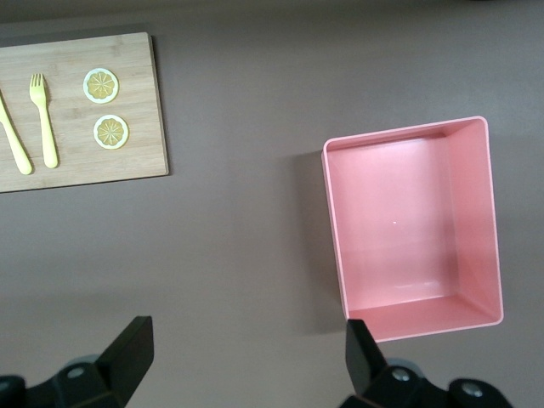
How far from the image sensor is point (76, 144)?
0.568 meters

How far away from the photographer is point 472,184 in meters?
0.526

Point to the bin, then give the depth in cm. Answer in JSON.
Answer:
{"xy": [479, 220], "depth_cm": 51.9}

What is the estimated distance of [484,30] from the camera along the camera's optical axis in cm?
55.6

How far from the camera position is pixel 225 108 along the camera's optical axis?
0.574 metres

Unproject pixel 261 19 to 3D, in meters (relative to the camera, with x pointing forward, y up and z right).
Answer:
(0.558, 0.317, -0.022)

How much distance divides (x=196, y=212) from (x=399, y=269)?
38.2 cm

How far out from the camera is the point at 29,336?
61.8 cm

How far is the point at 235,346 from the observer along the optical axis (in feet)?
2.024

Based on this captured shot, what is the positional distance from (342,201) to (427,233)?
0.167 m

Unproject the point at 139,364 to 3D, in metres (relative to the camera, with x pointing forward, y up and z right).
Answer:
(0.136, -0.066, -0.056)

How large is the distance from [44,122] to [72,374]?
60.0 centimetres

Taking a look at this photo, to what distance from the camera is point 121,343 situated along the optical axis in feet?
0.404

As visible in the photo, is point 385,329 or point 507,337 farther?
point 507,337

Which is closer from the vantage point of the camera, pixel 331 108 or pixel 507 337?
pixel 331 108

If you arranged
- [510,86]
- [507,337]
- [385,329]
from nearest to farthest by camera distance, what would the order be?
[385,329], [510,86], [507,337]

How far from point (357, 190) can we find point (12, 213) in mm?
627

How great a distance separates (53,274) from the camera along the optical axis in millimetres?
606
